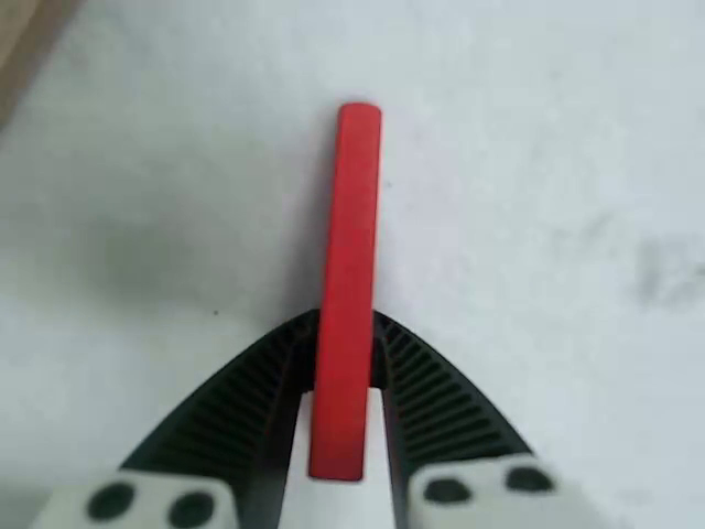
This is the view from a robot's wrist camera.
Between the spot at pixel (674, 148) and the spot at pixel (453, 498), the one that lies farther from the camera is the spot at pixel (674, 148).
Measured point to point, the spot at pixel (674, 148) and the spot at pixel (453, 498) are 8 centimetres apart.
The distance between the lens and the spot at pixel (517, 396) is 14 centimetres.
The z-distance from the camera to the spot at pixel (197, 175) is 11 centimetres.
Measured from the camera, the spot at pixel (8, 280) is 13 centimetres away.
